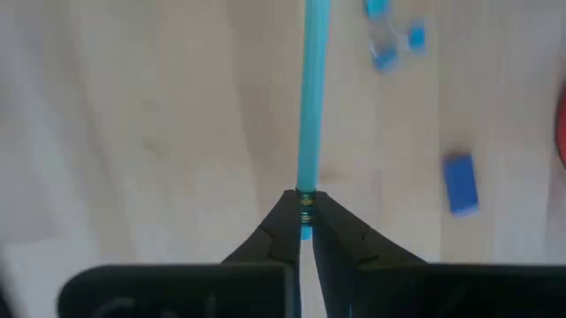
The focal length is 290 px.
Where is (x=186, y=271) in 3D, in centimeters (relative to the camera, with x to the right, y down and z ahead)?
(-1.2, 1.4, 3.6)

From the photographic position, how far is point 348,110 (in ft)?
0.67

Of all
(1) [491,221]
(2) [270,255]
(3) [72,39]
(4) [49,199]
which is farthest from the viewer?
(1) [491,221]

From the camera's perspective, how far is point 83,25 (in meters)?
0.18

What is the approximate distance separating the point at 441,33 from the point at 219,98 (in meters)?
0.16

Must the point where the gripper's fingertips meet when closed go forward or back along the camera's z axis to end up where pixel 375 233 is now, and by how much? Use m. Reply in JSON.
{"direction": "back", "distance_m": 0.039}

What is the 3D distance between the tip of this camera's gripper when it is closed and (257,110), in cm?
10.5

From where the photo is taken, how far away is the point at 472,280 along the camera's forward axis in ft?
0.12

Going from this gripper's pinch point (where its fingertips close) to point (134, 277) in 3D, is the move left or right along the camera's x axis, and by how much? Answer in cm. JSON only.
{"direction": "left", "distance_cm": 2.9}

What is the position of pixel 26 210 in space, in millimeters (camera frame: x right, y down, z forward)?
(-177, 37, 198)

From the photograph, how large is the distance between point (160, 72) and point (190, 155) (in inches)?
2.27

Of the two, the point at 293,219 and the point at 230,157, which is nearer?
the point at 293,219

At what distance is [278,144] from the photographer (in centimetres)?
20.4

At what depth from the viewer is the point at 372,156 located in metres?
0.21

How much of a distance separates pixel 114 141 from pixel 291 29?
0.14 m

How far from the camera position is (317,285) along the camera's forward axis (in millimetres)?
234

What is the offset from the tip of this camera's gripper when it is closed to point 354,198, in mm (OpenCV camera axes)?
(44, 12, 110)

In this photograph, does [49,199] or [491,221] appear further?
[491,221]

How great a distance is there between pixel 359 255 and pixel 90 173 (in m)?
0.20

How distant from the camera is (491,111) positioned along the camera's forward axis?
0.21 meters

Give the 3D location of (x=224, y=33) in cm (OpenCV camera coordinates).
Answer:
(-3.7, -8.0, 18.5)

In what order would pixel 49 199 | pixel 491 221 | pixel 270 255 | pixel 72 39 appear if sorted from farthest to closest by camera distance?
pixel 491 221
pixel 49 199
pixel 72 39
pixel 270 255

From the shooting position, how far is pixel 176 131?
19.6cm

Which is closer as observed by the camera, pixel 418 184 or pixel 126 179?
pixel 126 179

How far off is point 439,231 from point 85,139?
27.2 centimetres

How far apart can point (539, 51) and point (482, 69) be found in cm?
4.3

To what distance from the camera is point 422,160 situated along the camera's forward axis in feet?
0.71
